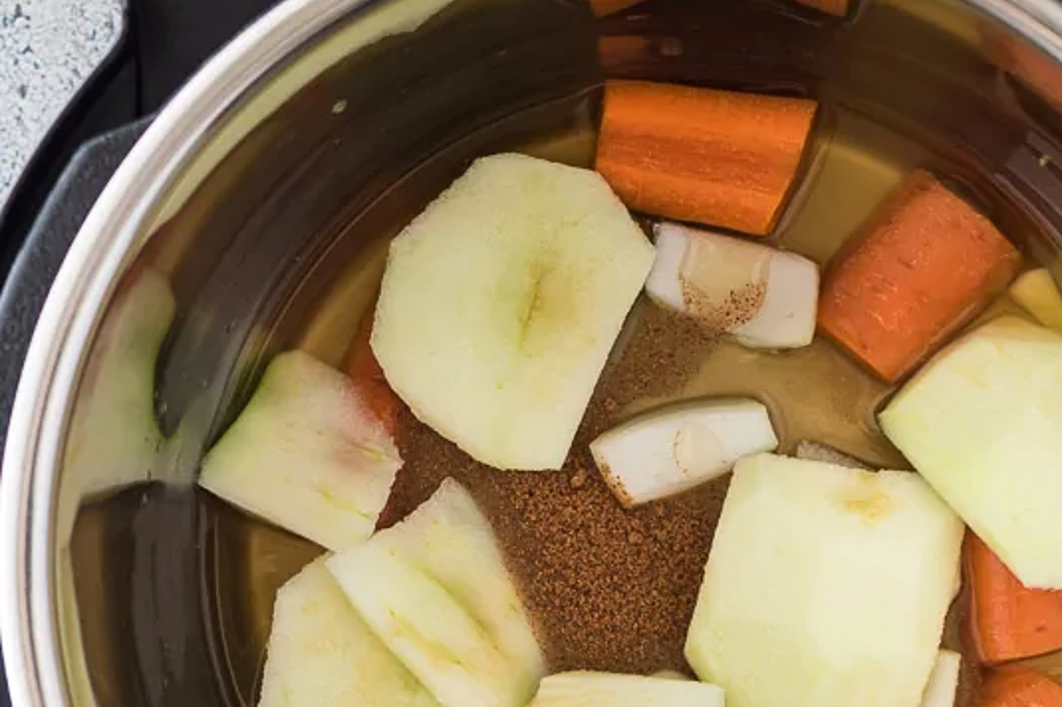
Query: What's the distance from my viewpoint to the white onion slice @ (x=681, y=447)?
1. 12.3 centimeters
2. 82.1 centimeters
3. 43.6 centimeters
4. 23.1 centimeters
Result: 3
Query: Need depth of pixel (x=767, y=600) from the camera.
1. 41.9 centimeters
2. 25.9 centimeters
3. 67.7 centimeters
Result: 1
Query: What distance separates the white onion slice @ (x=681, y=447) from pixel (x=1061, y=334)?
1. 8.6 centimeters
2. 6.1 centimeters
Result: 1
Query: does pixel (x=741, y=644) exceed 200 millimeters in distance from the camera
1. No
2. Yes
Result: 2
